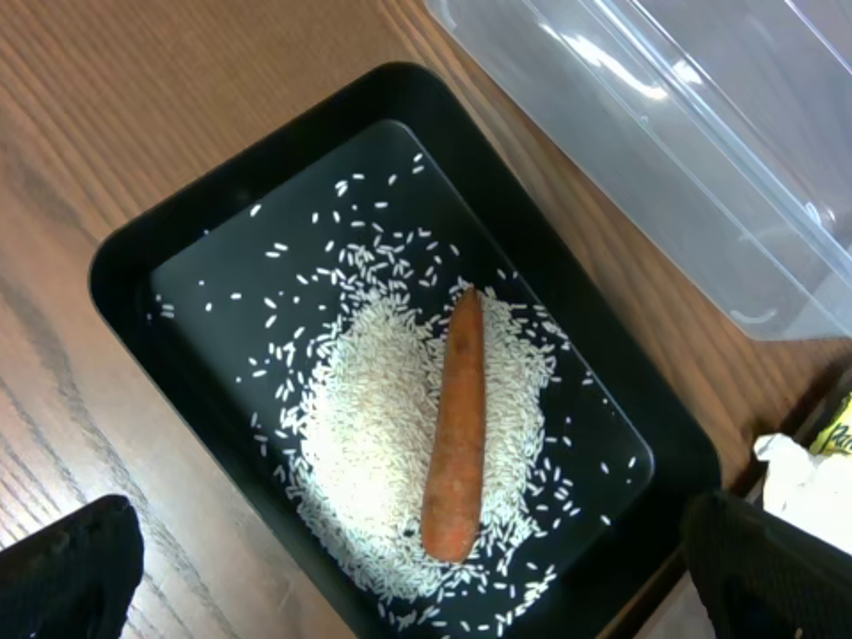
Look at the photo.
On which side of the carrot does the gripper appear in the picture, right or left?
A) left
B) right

A

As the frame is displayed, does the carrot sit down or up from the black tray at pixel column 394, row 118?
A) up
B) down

B

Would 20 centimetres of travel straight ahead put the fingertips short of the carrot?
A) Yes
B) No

B

